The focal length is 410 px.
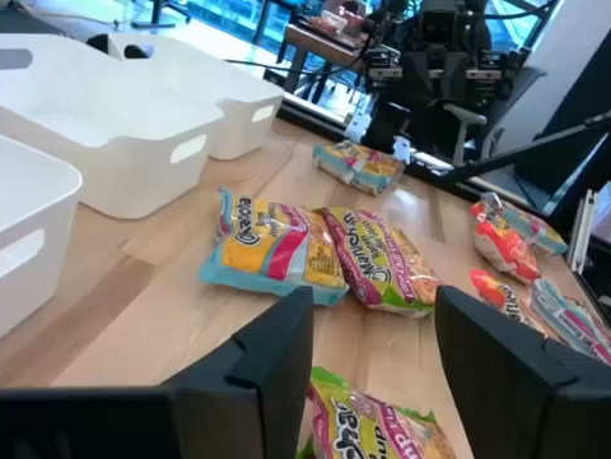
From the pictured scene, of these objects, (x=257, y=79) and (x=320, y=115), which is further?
(x=320, y=115)

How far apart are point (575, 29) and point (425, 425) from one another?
4877 millimetres

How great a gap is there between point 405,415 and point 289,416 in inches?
7.25

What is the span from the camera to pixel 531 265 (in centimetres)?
51.2

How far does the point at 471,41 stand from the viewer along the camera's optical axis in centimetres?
54.8

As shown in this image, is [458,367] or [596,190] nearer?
[458,367]

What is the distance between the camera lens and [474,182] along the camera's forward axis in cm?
75.6

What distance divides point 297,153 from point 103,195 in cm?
32.4

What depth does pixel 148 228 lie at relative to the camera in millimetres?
363

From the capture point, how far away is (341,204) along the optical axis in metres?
0.533

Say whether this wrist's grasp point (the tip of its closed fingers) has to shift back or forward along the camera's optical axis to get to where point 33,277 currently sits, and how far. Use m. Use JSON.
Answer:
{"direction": "forward", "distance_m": 0.130}

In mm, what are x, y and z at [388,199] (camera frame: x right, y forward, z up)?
(125, 606, 44)

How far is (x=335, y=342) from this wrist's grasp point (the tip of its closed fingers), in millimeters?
224

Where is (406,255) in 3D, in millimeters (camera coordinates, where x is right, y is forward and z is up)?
(100, 399, -26)

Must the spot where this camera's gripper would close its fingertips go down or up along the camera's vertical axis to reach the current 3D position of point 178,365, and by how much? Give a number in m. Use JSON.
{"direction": "down", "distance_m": 0.064}

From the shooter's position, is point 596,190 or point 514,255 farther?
point 596,190

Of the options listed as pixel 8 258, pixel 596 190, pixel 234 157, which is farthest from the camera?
pixel 596 190

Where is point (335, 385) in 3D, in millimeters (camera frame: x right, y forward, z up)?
(16, 217, -83)

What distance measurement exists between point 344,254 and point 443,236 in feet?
0.805

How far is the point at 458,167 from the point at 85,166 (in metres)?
0.607

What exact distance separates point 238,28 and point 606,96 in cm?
370.8

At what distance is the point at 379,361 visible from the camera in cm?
32.0

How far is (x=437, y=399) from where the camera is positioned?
0.305 meters

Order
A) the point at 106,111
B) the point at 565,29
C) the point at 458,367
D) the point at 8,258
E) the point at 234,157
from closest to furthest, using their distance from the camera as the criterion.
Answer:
the point at 458,367 < the point at 8,258 < the point at 106,111 < the point at 234,157 < the point at 565,29

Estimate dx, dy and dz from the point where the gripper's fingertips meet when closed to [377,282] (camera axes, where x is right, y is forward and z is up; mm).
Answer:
(44, 244, -25)

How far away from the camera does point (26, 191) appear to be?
0.870ft

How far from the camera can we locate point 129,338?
26.6cm
